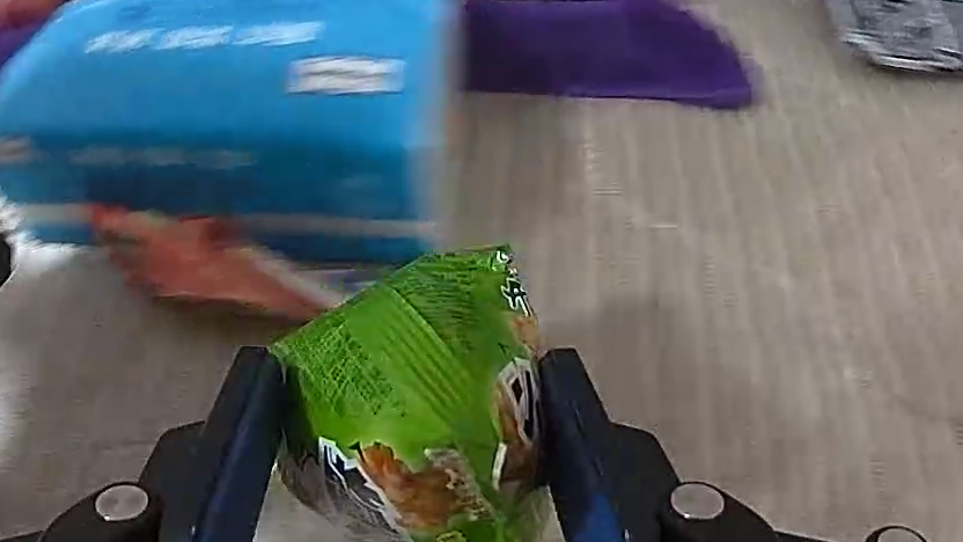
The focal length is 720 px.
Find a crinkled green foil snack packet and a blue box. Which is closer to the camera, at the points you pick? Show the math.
Crinkled green foil snack packet: pixel (414, 387), depth: about 10.1 cm
Blue box: pixel (273, 105), depth: about 19.1 cm
Compare the depths: 10.1 < 19.1
Closer: crinkled green foil snack packet
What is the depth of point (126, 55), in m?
0.21
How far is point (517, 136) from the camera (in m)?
0.26
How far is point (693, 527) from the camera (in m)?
0.07
